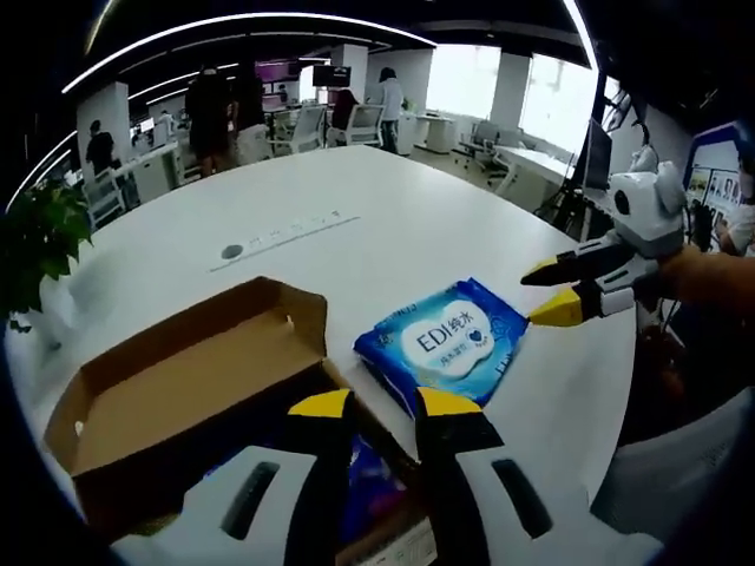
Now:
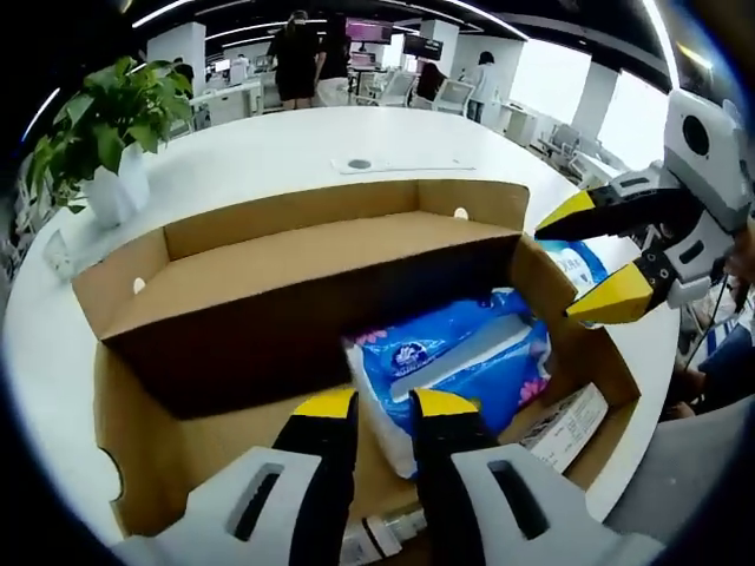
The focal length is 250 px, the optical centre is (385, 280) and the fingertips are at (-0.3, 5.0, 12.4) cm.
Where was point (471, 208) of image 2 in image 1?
[293, 318]
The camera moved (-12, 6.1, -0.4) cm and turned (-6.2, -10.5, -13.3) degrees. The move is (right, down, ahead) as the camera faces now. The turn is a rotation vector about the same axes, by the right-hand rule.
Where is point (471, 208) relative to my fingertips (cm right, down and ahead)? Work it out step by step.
In image 1: (293, 318)
Lens distortion: too large to triangulate
Depth ≈ 21.3 cm
Right of the camera ≈ 7.8 cm
Down from the camera ≈ -6.6 cm
From the fingertips = (right, down, depth) - fingertips = (7.8, -6.6, 21.3) - (-0.3, 5.0, 12.4) = (8.1, -11.6, 8.9) cm
Between the fingers? no
